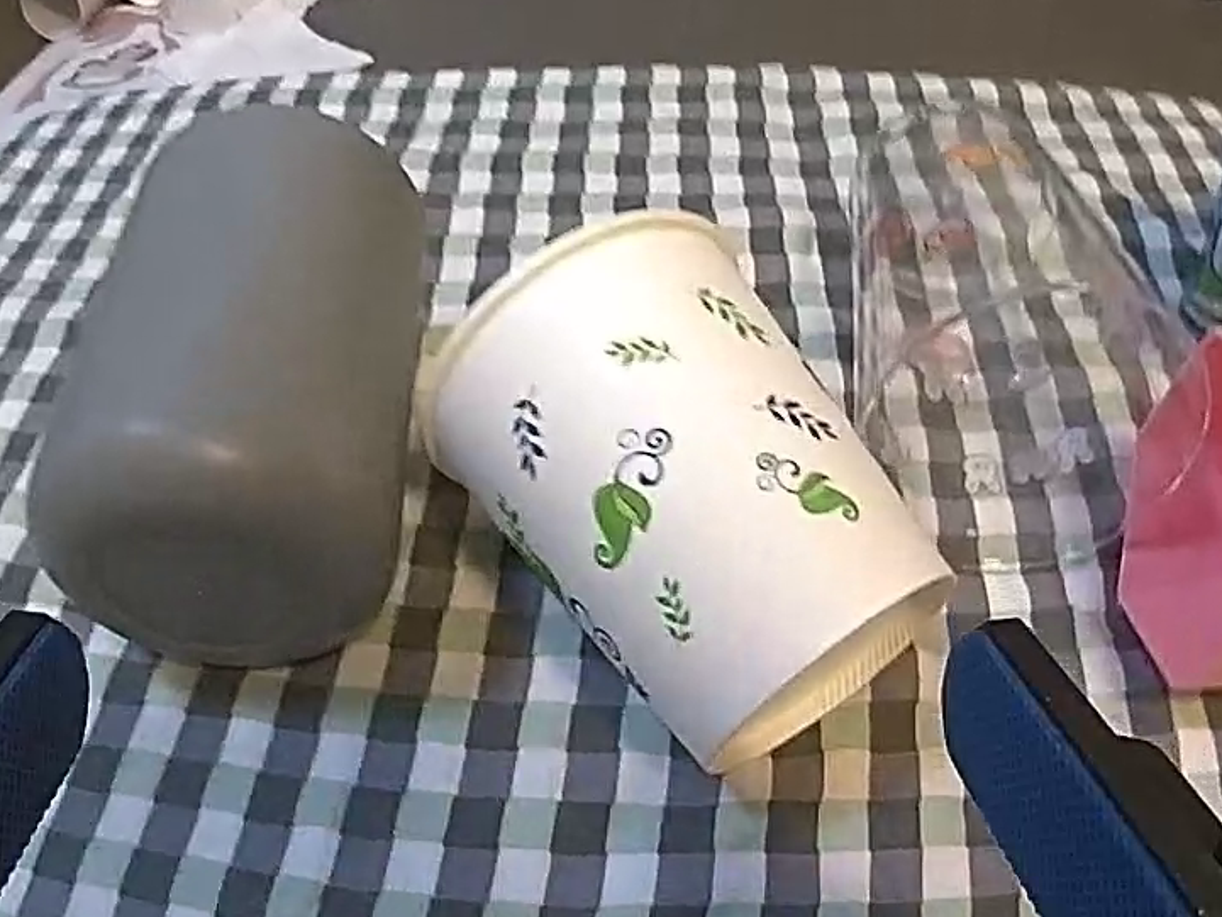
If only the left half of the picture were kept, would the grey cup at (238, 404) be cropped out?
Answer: No.
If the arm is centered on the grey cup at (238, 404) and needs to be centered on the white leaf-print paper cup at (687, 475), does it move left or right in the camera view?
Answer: Right.
